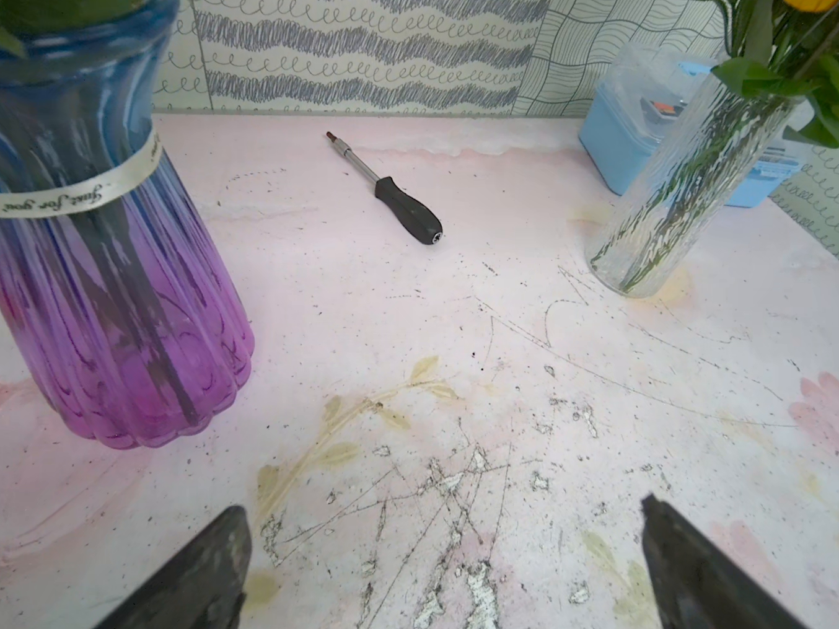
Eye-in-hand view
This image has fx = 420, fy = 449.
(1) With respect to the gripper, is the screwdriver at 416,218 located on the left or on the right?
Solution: Left.
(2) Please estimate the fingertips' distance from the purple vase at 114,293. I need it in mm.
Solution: About 165 mm.
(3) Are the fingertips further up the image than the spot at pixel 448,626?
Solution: Yes.
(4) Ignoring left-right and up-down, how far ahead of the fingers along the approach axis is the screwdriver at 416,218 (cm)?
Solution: About 32.2 cm.
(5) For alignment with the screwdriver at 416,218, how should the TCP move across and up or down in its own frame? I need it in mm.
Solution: 29 mm to the left / 32 mm down.
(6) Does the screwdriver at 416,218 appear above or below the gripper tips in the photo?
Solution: Above.
